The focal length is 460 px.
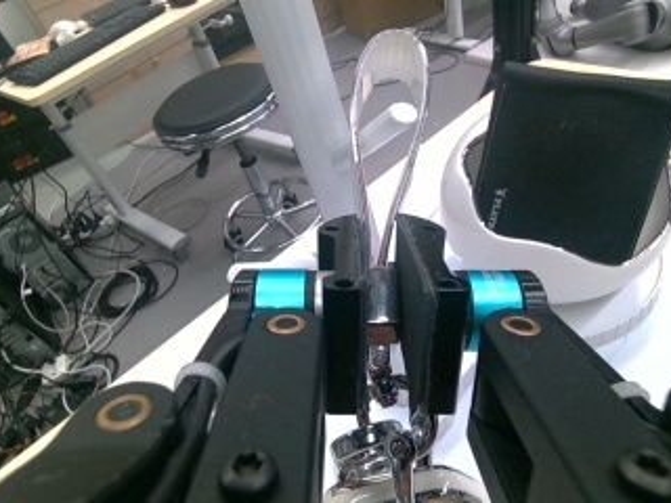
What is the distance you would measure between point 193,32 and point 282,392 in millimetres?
1770

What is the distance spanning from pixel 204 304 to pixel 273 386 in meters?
1.290

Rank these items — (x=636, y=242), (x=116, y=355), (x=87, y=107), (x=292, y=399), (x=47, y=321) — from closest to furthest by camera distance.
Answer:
(x=292, y=399), (x=636, y=242), (x=116, y=355), (x=47, y=321), (x=87, y=107)

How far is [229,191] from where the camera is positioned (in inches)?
65.74

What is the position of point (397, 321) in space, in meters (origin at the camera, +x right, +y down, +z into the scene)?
(0.013, 0.015, 0.096)

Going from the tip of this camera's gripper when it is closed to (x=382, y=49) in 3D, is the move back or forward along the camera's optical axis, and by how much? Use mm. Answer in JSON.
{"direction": "forward", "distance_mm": 33}

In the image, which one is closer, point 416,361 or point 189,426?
point 189,426

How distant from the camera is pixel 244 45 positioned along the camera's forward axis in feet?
7.153

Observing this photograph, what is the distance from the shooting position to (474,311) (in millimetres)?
83

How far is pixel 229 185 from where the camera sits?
1.701 meters

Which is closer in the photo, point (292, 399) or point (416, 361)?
point (292, 399)

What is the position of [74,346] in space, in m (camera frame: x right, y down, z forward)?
(-0.759, 0.278, 1.315)

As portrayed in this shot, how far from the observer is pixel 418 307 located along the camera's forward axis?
0.281 feet

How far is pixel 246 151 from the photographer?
1.151 metres

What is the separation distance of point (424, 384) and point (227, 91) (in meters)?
1.044

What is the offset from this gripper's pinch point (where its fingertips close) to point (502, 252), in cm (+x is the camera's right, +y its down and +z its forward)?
(7.9, -0.6, 13.3)

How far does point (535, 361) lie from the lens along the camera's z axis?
0.065 meters

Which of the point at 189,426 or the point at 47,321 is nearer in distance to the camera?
the point at 189,426

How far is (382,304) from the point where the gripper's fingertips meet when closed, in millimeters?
15

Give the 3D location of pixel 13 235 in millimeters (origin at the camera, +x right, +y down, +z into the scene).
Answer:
(-935, -46, 1309)

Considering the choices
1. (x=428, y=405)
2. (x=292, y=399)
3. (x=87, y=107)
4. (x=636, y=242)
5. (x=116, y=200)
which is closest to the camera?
(x=292, y=399)

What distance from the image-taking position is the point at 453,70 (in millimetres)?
1930

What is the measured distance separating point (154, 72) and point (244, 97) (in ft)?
2.613

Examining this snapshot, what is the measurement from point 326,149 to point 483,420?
10.0 cm

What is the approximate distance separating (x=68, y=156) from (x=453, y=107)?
193.0 cm

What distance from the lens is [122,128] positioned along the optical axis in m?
1.555

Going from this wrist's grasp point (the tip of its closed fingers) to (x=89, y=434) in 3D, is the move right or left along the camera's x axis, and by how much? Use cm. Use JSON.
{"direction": "left", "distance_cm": 4.0}
